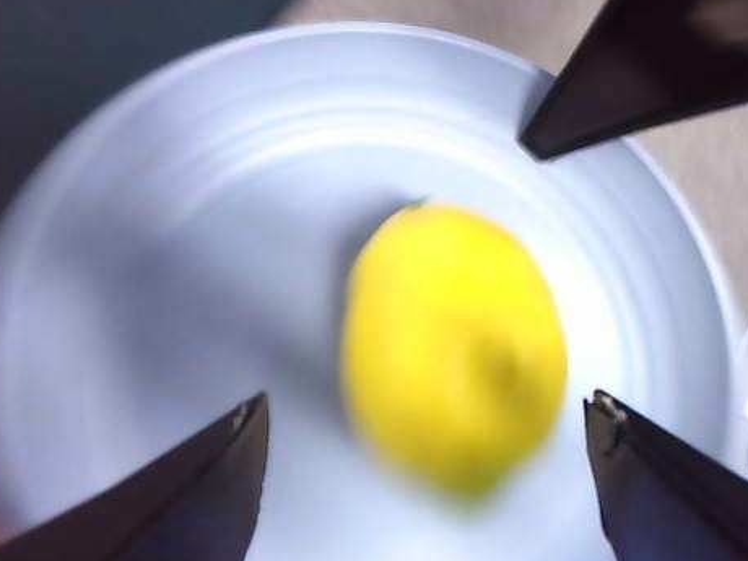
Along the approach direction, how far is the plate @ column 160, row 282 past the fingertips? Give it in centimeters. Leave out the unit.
9.0
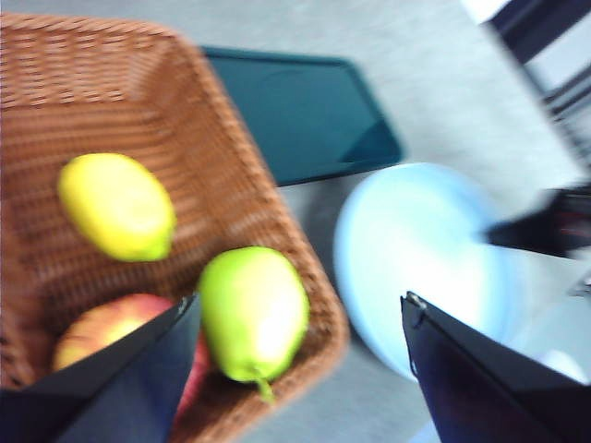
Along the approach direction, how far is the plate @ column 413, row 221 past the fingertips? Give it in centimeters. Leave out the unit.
34.7
